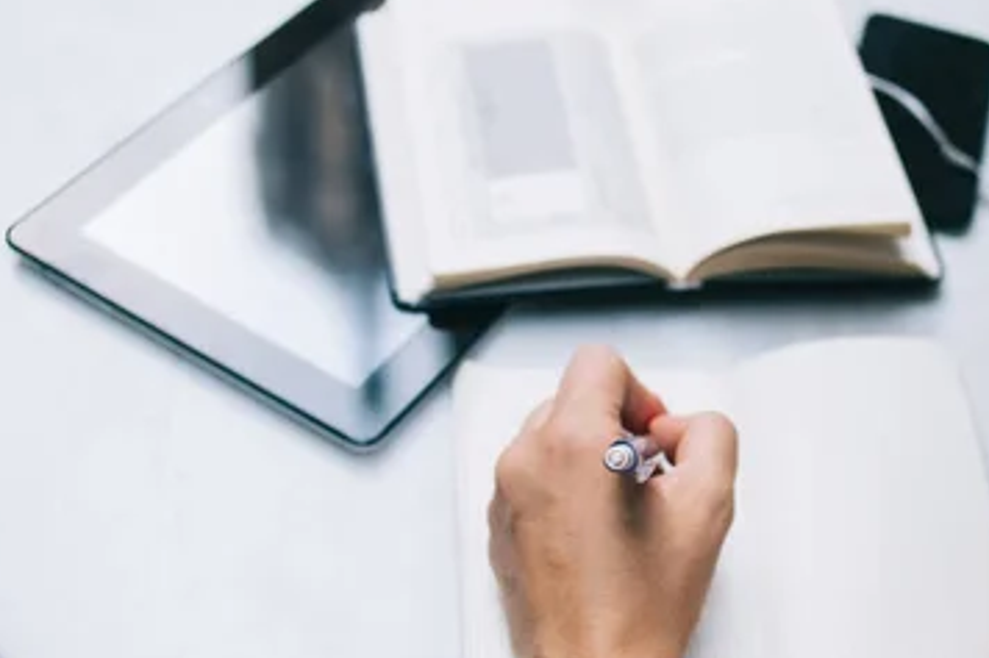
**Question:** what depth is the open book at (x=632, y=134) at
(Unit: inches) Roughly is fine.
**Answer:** Approximately 46 in.

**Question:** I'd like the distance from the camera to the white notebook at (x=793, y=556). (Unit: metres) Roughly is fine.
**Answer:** The white notebook at (x=793, y=556) sits about 1.04 m away.

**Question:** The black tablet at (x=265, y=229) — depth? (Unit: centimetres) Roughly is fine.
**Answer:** I'd estimate 112 cm.

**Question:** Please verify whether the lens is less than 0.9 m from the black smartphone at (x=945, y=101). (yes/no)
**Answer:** no

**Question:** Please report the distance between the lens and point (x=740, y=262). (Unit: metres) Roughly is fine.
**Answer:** Somewhere near 1.12 m.

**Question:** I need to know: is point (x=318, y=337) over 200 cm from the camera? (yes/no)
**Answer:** no

